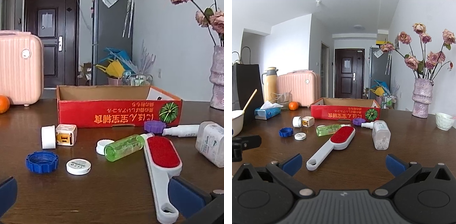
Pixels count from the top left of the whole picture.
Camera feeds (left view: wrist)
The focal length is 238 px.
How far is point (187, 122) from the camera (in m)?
0.654
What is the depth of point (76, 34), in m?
4.749
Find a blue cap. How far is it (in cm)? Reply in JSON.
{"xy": [42, 161], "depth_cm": 38.8}
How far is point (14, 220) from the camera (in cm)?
26.3
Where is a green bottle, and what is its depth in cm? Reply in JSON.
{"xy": [123, 151], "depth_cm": 42.3}
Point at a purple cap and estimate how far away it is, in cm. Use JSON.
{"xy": [153, 126], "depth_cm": 54.6}
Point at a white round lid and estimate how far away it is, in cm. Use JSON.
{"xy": [79, 166], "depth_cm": 38.4}
